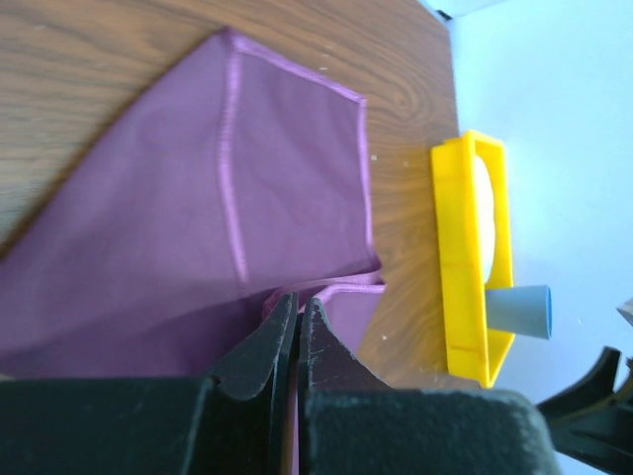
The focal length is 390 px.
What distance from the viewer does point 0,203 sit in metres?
0.151

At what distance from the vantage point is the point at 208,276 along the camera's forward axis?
23.1 cm

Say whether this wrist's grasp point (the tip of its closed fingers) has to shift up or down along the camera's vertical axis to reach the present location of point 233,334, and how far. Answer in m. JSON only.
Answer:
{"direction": "down", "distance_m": 0.036}

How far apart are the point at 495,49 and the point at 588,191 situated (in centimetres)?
30.2

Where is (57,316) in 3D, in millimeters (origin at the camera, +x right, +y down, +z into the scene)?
(-115, 33, 165)

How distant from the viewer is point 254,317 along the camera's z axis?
261 millimetres

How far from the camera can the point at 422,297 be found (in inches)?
20.29

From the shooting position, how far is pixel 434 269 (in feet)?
1.824

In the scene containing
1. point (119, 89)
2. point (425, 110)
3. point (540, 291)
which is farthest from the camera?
point (540, 291)

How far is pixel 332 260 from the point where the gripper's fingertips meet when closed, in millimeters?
194

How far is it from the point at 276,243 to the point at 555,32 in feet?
2.160

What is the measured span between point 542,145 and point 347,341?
1.829 ft

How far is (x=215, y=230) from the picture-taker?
0.237m

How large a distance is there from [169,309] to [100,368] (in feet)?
0.142

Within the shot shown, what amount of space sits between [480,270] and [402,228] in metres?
0.149

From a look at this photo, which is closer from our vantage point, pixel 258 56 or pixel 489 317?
pixel 258 56

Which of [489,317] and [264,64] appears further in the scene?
[489,317]

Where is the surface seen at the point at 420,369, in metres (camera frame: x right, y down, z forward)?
(0.128, 0.169, 0.503)

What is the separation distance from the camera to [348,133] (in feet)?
1.225

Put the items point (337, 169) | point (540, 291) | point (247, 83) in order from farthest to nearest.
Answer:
1. point (540, 291)
2. point (337, 169)
3. point (247, 83)

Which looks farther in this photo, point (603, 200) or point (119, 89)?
point (603, 200)

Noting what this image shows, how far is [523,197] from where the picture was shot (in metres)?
0.710

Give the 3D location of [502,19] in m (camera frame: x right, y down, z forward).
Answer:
(0.321, -0.394, 0.679)

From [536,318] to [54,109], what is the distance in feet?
2.134

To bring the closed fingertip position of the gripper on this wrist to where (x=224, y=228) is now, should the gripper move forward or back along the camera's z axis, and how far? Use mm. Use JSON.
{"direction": "forward", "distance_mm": 94}

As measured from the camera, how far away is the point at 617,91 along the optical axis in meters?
0.608

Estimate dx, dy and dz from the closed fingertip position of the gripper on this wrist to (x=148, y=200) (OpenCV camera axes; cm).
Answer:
(-8.3, -4.6, 5.3)
